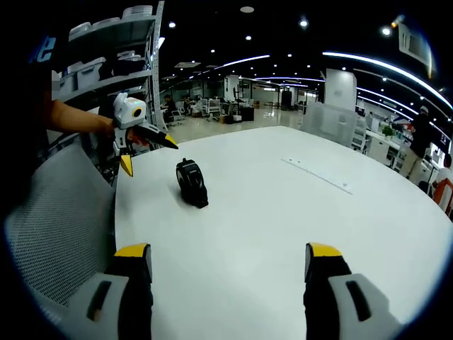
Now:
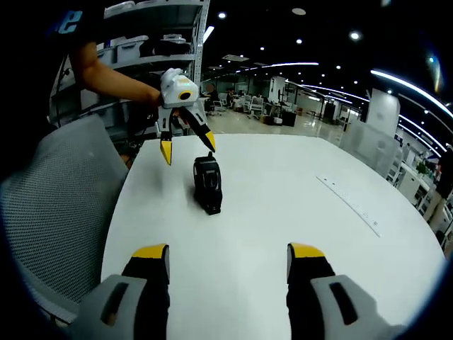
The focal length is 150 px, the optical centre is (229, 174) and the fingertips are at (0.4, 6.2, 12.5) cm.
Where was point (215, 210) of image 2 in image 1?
[205, 202]
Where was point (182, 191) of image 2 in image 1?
[170, 196]
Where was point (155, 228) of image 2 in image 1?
[152, 233]
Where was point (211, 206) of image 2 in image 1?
[200, 201]
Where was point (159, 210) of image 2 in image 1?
[153, 217]
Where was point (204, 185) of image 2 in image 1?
[191, 184]
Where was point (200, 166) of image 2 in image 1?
[183, 169]
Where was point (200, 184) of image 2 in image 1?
[186, 184]
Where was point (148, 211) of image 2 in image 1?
[144, 220]
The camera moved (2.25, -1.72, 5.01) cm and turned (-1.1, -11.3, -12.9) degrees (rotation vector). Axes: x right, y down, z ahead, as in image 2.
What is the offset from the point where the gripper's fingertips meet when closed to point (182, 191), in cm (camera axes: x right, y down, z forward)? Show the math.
Match in image 1: (170, 196)
Lens distortion: too large to triangulate
Estimated depth ≈ 32.9 cm
Right of the camera ≈ -10.7 cm
Down from the camera ≈ 3.8 cm
Offset = (right, down, depth) − fingertips = (-10.7, 3.8, 32.9) − (0.4, 6.2, 12.5) = (-11.1, -2.4, 20.4) cm
If I closed now, would that point be between the fingertips? no
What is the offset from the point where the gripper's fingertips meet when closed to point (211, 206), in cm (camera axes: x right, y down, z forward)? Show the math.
Match in image 1: (200, 201)
Lens distortion: too large to triangulate
Estimated depth ≈ 28.0 cm
Right of the camera = (x − centre x) × depth ÷ focal length = (211 − 229) × 28.0 ÷ 150 = -3.4 cm
Down from the camera = (y − centre y) × depth ÷ focal length = (206 − 174) × 28.0 ÷ 150 = 6.0 cm
Offset = (right, down, depth) − fingertips = (-3.4, 6.0, 28.0) − (0.4, 6.2, 12.5) = (-3.8, -0.2, 15.5) cm
If I closed now, would that point be between the fingertips? no
